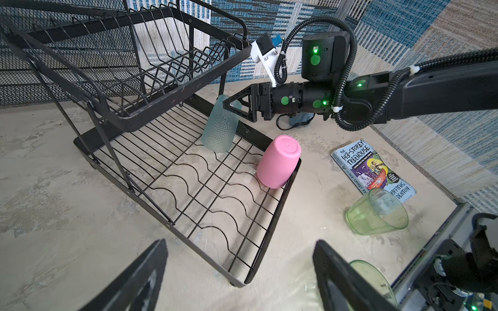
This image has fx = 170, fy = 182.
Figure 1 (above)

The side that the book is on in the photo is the right.
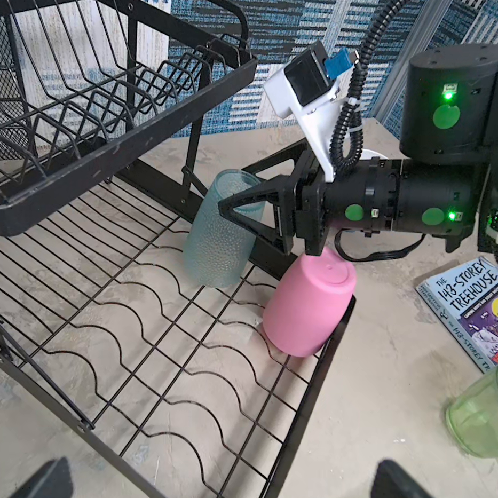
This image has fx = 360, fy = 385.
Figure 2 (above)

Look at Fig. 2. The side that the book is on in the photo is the right.
